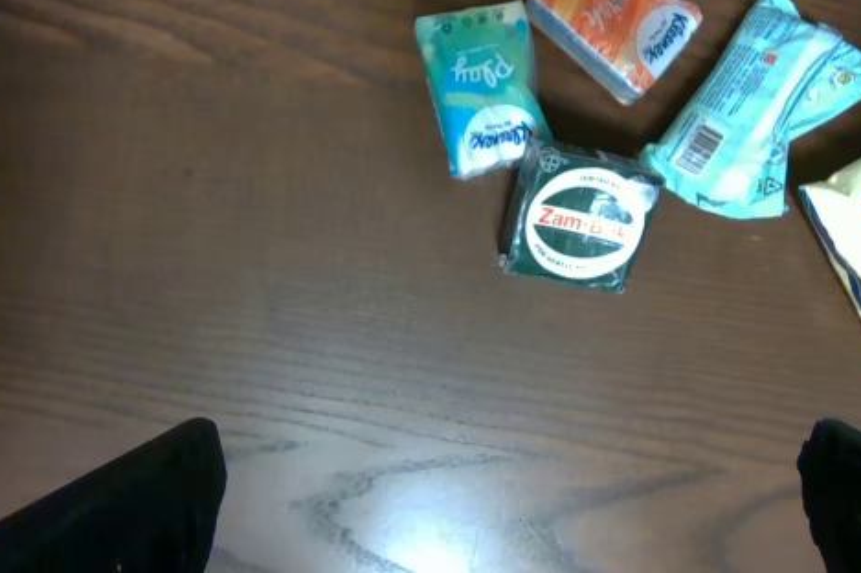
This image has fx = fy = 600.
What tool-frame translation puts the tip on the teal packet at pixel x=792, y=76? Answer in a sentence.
Measured from the fingertips in the gripper frame, the teal packet at pixel x=792, y=76 lies 13.8 centimeters right, 1.8 centimeters up and 22.6 centimeters forward.
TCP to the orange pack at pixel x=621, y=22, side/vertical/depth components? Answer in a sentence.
The fingertips will meet the orange pack at pixel x=621, y=22 after a gripper-frame move of 5.3 centimeters right, 4.2 centimeters up and 23.0 centimeters forward.
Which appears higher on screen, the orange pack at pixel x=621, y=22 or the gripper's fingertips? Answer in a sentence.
The orange pack at pixel x=621, y=22 is higher in the 2D image.
